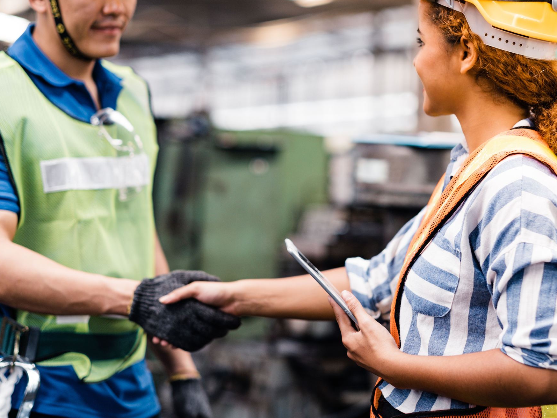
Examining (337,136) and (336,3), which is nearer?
(337,136)

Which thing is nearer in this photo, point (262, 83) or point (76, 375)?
point (76, 375)

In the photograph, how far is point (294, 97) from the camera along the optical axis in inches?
474

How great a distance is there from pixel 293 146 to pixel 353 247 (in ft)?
4.06

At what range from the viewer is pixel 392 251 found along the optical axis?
3.81 feet

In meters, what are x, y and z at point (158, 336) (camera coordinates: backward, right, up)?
(-1.24, -0.27, -0.29)

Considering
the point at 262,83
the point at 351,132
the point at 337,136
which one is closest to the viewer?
the point at 337,136

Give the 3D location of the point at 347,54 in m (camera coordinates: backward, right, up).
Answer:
(-10.52, 1.33, 2.99)

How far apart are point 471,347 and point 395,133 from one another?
3.33 meters

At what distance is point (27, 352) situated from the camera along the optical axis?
1210 mm

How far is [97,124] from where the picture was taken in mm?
1366

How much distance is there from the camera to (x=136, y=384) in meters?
1.38

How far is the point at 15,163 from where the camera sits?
119 cm

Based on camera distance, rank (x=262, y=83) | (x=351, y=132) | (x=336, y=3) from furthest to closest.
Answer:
1. (x=262, y=83)
2. (x=351, y=132)
3. (x=336, y=3)

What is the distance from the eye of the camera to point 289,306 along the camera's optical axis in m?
1.28

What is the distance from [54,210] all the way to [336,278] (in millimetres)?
658

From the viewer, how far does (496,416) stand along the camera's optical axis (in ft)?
2.68

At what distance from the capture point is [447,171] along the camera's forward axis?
3.57ft

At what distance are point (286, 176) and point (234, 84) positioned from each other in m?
9.07

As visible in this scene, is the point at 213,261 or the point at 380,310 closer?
the point at 380,310

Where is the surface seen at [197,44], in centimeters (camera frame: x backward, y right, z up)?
(-1078, -160, 324)

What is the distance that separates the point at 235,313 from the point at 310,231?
3206 mm

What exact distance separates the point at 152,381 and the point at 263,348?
268 cm
